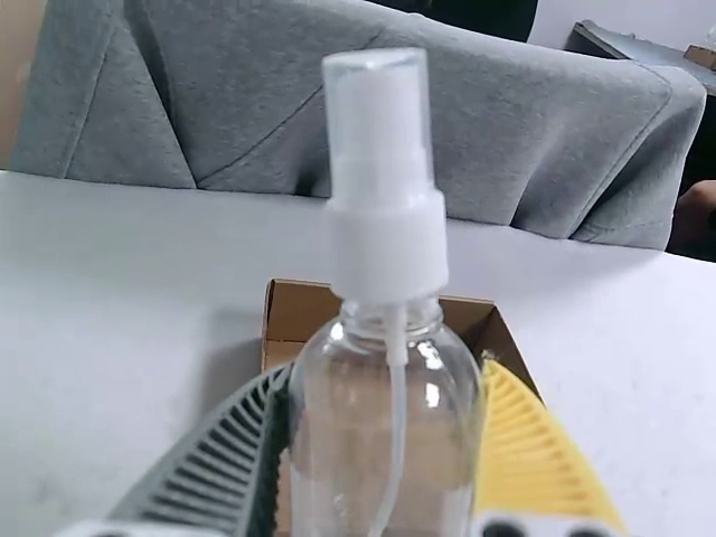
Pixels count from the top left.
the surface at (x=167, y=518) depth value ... 76 mm
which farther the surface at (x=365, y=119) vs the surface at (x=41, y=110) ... The surface at (x=41, y=110)
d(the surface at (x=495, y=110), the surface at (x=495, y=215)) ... 108 mm
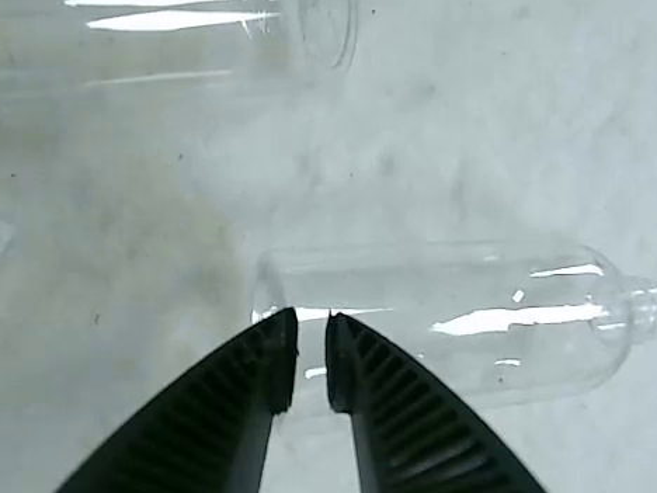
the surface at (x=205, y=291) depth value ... 188 mm
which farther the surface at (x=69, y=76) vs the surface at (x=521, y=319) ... The surface at (x=521, y=319)
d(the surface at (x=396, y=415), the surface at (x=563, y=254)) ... 142 mm
